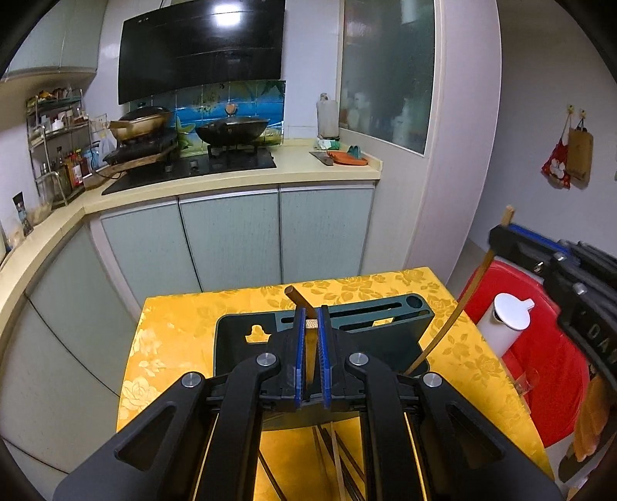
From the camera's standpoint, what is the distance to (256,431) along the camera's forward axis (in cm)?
5.3

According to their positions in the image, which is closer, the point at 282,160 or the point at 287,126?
the point at 282,160

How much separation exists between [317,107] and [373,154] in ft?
1.67

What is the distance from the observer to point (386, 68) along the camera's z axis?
2.142 ft

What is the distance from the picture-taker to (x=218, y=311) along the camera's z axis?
41.0 cm

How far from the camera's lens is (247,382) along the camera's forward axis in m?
0.07

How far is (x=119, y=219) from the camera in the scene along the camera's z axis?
68.0 centimetres

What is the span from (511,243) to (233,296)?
1.448ft

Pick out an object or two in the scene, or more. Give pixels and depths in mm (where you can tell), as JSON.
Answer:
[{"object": "yellow tablecloth", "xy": [173, 335], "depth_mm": 354}, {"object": "kitchen counter", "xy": [231, 180], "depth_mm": 735}, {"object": "spice rack", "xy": [58, 142]}, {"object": "dark green utensil holder", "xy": [389, 342], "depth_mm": 223}, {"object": "brown chopstick", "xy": [299, 298]}]

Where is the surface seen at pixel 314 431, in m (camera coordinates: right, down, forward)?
(0.008, 0.227, 0.246)

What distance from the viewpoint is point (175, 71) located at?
72.8 centimetres

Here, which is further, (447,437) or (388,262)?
(388,262)

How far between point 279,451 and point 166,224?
0.80 meters

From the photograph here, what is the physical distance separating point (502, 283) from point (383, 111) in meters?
0.74

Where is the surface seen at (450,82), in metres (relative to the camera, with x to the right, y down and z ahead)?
(0.394, -0.481, 0.436)

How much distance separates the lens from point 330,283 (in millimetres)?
486

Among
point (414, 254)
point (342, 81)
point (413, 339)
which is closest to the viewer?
point (413, 339)

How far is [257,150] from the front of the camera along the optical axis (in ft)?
3.33
